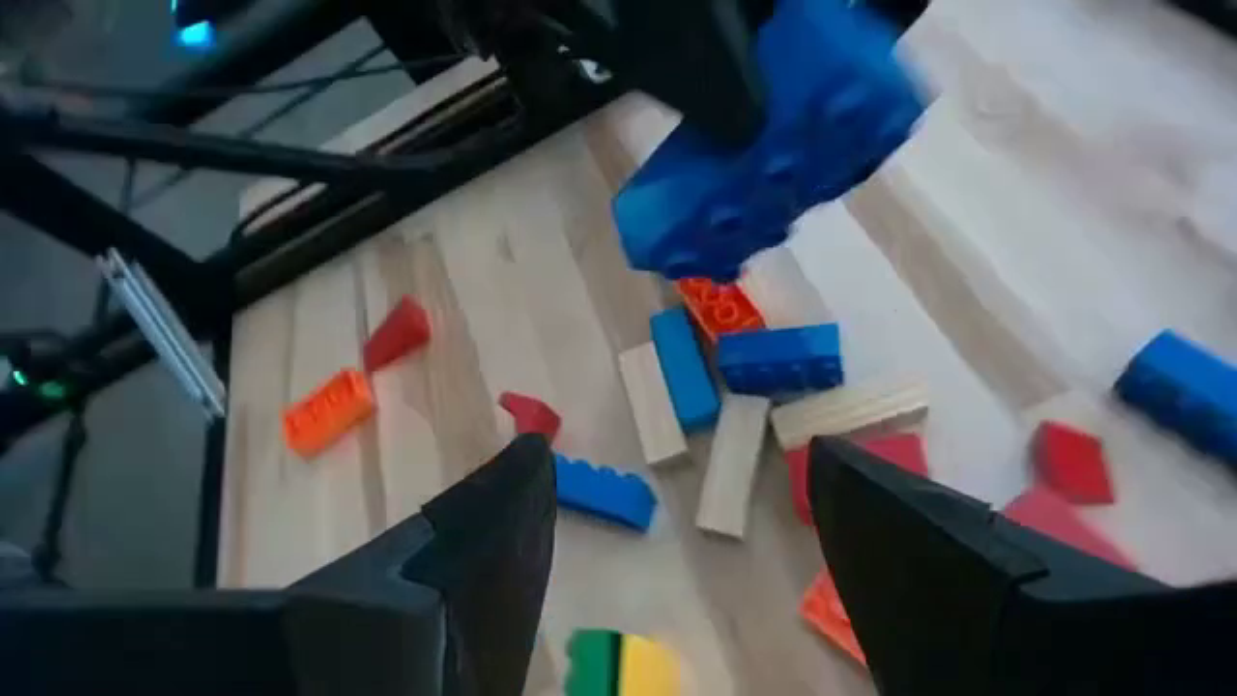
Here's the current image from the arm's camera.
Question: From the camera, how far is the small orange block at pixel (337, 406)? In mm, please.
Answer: 457

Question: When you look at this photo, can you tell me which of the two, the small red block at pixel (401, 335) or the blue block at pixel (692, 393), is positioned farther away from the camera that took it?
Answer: small red block

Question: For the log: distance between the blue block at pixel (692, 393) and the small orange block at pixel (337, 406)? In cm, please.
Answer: 26.8

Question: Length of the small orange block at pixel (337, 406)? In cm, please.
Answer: 7.1

